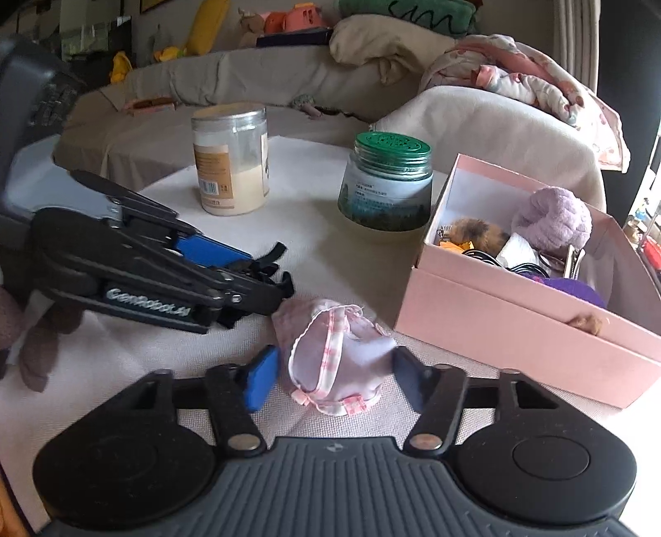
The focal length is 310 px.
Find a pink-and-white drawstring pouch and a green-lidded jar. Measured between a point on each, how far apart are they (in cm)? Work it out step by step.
Pink-and-white drawstring pouch: at (339, 364), depth ≈ 13.0 cm
Green-lidded jar: at (386, 186), depth ≈ 23.2 cm
Gap in the image plane ≈ 11.6 cm
Depth gap = 23.2 - 13.0 = 10.2 cm
Distance = √(gap in the image plane² + depth gap²) = √(11.6² + 10.2²) = 15.4 cm
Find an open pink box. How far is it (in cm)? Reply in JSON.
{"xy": [496, 314], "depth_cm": 15.1}
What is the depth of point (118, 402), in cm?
6.2
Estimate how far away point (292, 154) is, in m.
0.429
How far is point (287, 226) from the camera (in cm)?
27.9
